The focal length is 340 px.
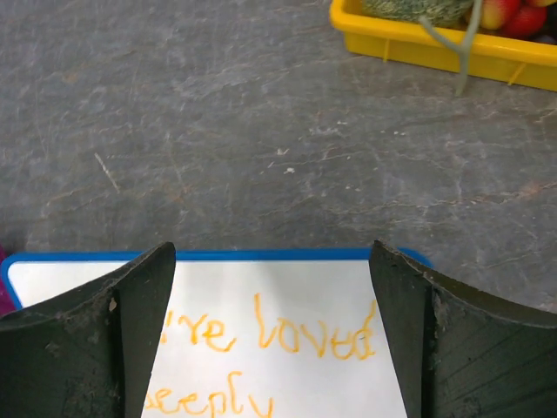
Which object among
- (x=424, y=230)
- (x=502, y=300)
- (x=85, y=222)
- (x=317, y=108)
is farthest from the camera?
(x=85, y=222)

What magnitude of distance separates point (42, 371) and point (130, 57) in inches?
19.18

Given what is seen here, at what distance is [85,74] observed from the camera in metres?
0.47

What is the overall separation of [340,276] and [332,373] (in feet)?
0.26

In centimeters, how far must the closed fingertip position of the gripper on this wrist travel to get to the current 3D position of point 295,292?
6.8

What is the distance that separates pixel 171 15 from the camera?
0.46 metres

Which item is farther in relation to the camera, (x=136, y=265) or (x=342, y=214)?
(x=342, y=214)

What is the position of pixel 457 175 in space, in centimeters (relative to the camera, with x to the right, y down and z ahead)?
(17.8, -3.4, 33.4)

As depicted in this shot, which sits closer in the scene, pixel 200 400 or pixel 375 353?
pixel 375 353

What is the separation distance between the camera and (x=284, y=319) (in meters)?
0.22

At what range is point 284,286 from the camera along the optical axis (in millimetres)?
208

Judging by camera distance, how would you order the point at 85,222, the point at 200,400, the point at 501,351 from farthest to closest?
the point at 85,222
the point at 200,400
the point at 501,351

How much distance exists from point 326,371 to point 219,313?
82 mm

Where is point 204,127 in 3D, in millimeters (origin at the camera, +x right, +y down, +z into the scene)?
(-86, -98, 407)

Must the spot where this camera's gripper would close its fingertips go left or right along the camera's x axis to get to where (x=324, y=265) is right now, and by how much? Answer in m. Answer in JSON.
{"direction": "right", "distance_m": 0.029}

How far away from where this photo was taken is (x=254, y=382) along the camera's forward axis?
247mm

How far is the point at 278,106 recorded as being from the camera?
39.3 cm

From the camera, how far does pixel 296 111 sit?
0.39 meters

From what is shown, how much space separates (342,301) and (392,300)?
8.4cm

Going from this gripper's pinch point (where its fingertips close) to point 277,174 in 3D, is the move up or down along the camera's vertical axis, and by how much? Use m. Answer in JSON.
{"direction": "up", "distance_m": 0.056}

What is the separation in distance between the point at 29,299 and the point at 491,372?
299 mm

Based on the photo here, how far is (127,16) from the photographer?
47.9 centimetres

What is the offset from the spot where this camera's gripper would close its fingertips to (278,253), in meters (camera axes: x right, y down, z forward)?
(0.003, 0.008, 0.051)

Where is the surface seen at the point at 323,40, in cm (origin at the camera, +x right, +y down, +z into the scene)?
(5.5, -20.1, 40.2)

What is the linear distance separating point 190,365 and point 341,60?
0.35 m

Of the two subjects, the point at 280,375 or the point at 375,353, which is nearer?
the point at 375,353

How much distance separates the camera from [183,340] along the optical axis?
0.24 metres
